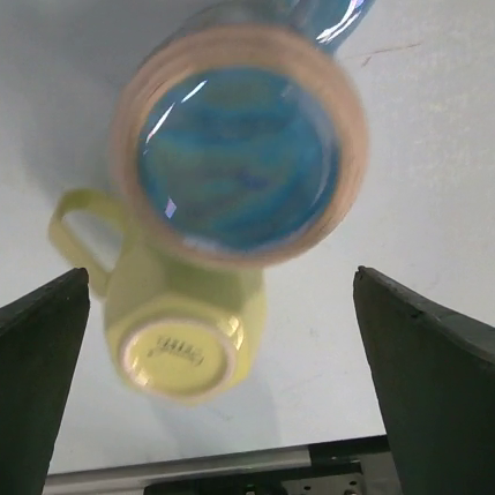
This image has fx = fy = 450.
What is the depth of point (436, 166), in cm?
26.1
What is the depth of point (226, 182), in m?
0.142
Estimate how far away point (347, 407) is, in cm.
36.1
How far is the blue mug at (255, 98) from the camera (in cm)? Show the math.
Actual size ≈ 7.0 cm
Opposite edges: (130, 81), (362, 113)
Apparent size = √((362 − 130)² + (113 − 81)²) = 234 px
Distance from the camera = focal length × actual size ÷ apparent size = 450 × 7.0 ÷ 234 = 13.5 cm
